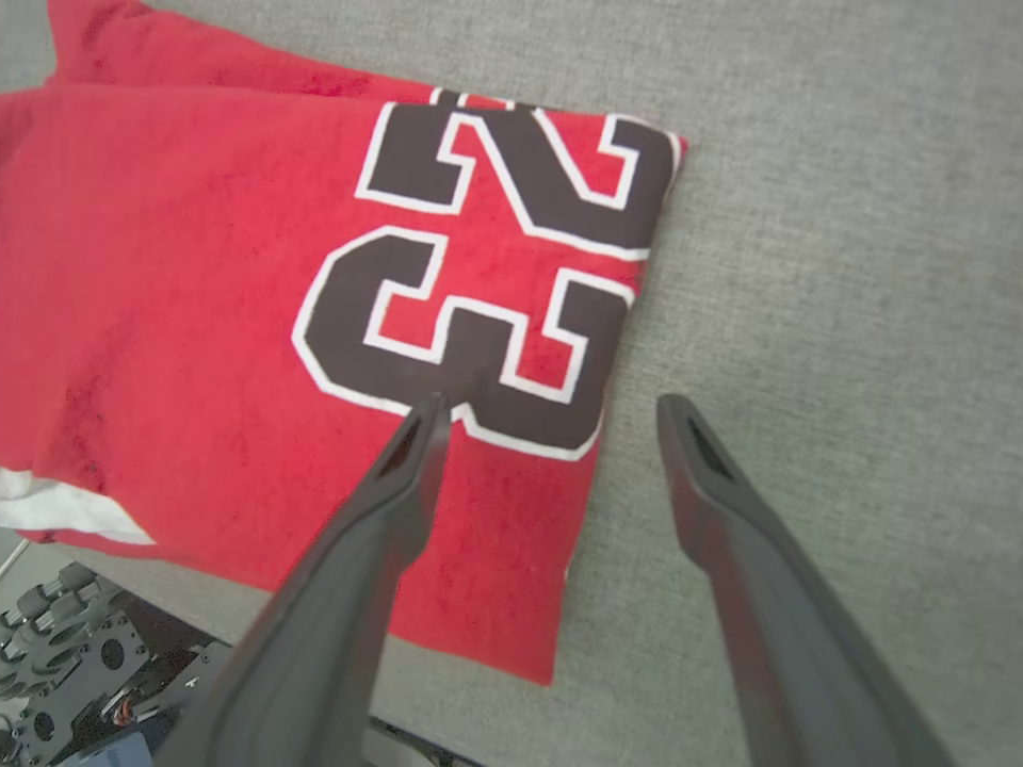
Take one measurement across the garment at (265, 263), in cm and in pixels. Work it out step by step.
Actual size ≈ 15.9 cm
Endpoints: (189, 567), (316, 62)
Size in the image = √((316 - 189)² + (567 - 62)²) = 521 px
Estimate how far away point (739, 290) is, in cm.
13.7
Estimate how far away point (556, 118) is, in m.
0.13
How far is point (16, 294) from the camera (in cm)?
15.4
